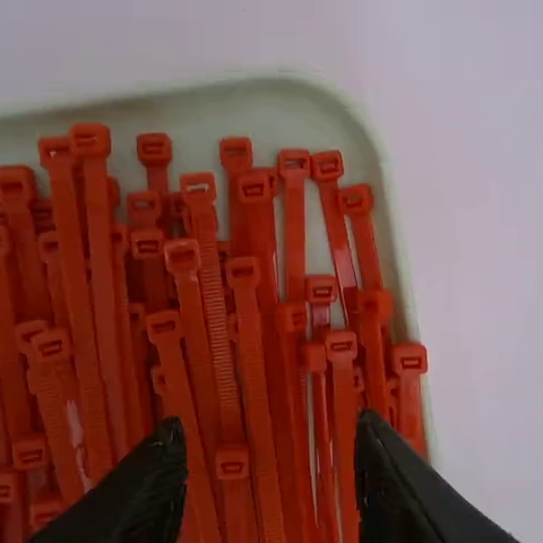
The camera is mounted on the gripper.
Query: Before grasping the strap near [163, 325], what lateral and vertical alignment move is needed?
Result: Left by 3.0 cm; up by 0.7 cm.
Query: how far in front of the tool tip is the strap near [163, 325], along the approach
Result: 3.4 cm.
